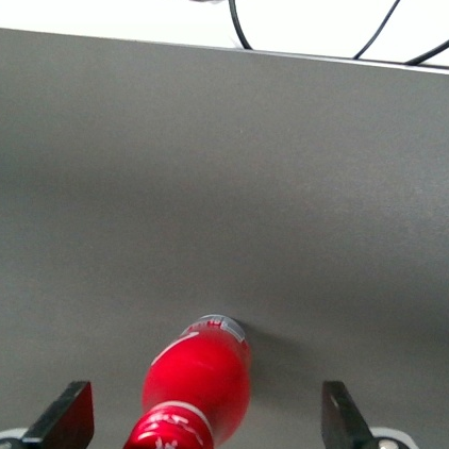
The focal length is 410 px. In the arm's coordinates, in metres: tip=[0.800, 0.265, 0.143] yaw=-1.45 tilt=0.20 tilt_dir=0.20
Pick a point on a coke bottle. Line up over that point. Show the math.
Coke bottle: at (192, 415)
Where the gripper would land: (202, 390)
Gap right in the image ≈ -0.001 m
Gap up in the image ≈ -0.004 m
Image right, in the arm's axes = (cos(yaw), sin(yaw)) = (cos(-1.45), sin(-1.45)) = (0.121, -0.993)
Image up, in the arm's axes = (-sin(yaw), cos(yaw)) = (0.993, 0.121)
Move = gap right * image right + gap up * image up = -0.001 * (0.121, -0.993) + (-0.004) * (0.993, 0.121) = (-0.004, 0.001) m
Goal = tip + move = (0.800, 0.265) + (-0.004, 0.001) = (0.796, 0.266) m
Length of the move = sqrt((-0.004)^2 + 0.001^2) = 0.004 m
Already lined up (within 0.02 m)? 0.004 < 0.02, so yes
